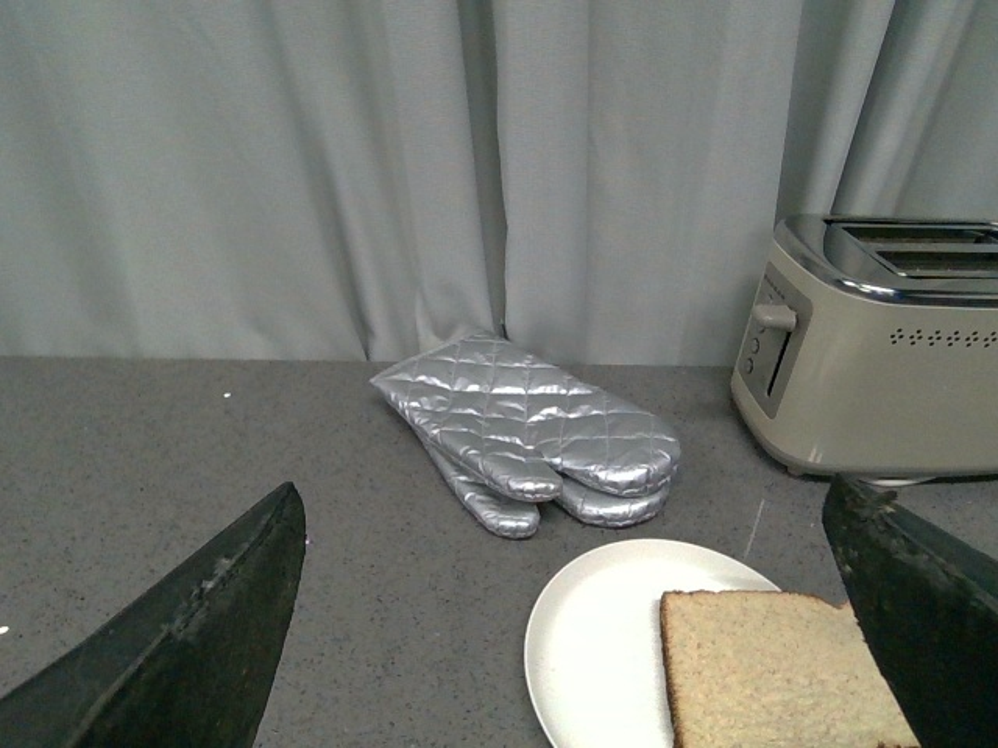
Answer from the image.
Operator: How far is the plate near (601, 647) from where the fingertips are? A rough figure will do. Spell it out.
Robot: thirty-four centimetres
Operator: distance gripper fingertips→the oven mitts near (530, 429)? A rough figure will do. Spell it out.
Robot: forty-four centimetres
